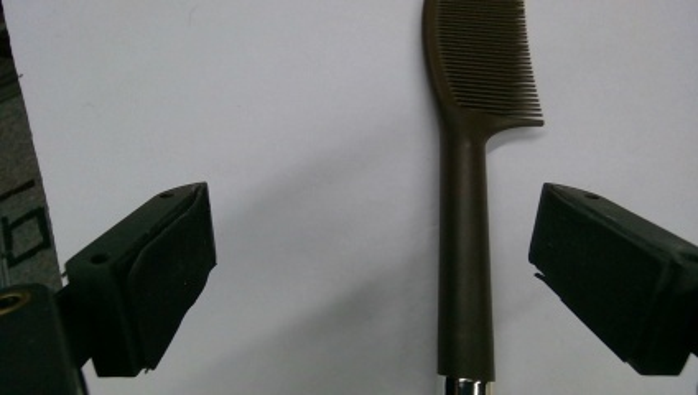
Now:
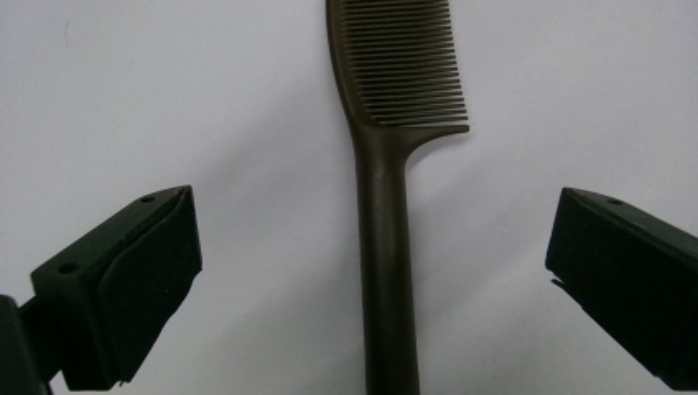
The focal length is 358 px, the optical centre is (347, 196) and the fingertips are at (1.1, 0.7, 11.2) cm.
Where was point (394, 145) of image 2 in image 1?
[477, 124]
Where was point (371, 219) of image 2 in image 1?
[454, 183]
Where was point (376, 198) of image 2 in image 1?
[462, 163]
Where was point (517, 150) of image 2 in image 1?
[586, 148]
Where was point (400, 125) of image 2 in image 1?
[483, 113]
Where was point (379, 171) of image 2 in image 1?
[464, 145]
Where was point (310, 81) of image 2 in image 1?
[402, 75]
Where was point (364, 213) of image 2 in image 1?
[448, 181]
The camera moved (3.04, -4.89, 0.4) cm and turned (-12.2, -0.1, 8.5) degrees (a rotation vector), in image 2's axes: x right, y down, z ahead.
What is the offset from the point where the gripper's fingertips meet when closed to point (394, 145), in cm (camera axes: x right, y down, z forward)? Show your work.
In image 1: (477, 124)
Lens distortion: small
With the camera's turn undone = (477, 124) rotated by (12.2, 0.1, -8.5) degrees = (469, 19)
Shift in y = 19 − 145 = -126 px
Pixels from centre = 19 − 196 = -177 px
Depth = (focal length × move down − pixels from centre × move ahead) / shift = (358 × (-4.89) − (-177) × 0.4) / (-126) = (-1750.62 − (-70.8)) / (-126) = -1679.82 / (-126) = 13.3 cm
Right of the camera = (x − centre x) × depth / focal length = (394 − 347) × 13.3 / 358 = 1.7 cm
Down from the camera = (y − centre y) × depth / focal length = (145 − 196) × 13.3 / 358 = -1.9 cm
Offset = (right, down, depth) − fingertips = (1.7, -1.9, 13.3) − (1.1, 0.7, 11.2) = (0.6, -2.6, 2.1) cm
Is that point where the fingertips would close? no
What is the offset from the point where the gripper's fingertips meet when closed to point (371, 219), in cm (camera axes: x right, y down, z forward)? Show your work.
In image 1: (454, 183)
Lens distortion: small
With the camera's turn undone = (454, 183) rotated by (12.2, 0.1, -8.5) degrees = (450, 89)
Shift in y = 89 − 219 = -130 px
Pixels from centre = 89 − 196 = -107 px
Depth = (focal length × move down − pixels from centre × move ahead) / shift = (358 × (-4.89) − (-107) × 0.4) / (-130) = (-1750.62 − (-42.8)) / (-130) = -1707.82 / (-130) = 13.1 cm
Right of the camera = (x − centre x) × depth / focal length = (371 − 347) × 13.1 / 358 = 0.9 cm
Down from the camera = (y − centre y) × depth / focal length = (219 − 196) × 13.1 / 358 = 0.8 cm
Offset = (right, down, depth) − fingertips = (0.9, 0.8, 13.1) − (1.1, 0.7, 11.2) = (-0.2, 0.1, 1.9) cm
Is that point where the fingertips would close? no
